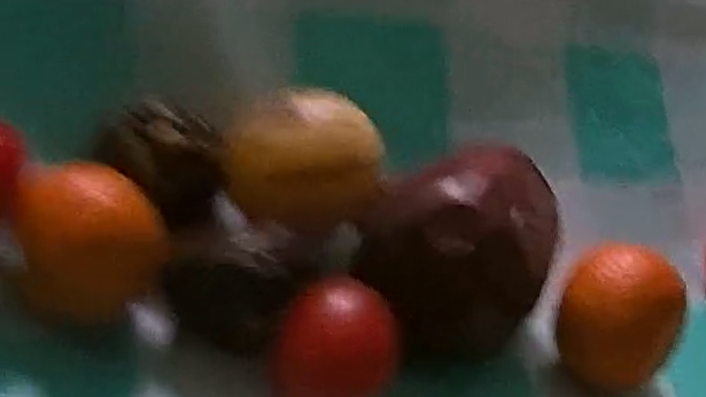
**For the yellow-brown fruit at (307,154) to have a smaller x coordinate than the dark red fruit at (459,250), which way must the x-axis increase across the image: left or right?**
right

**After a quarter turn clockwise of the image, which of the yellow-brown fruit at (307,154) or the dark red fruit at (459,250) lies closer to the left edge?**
the dark red fruit

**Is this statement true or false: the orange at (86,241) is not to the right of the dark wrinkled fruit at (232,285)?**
true

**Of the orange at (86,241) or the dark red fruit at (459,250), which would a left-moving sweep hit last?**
the orange

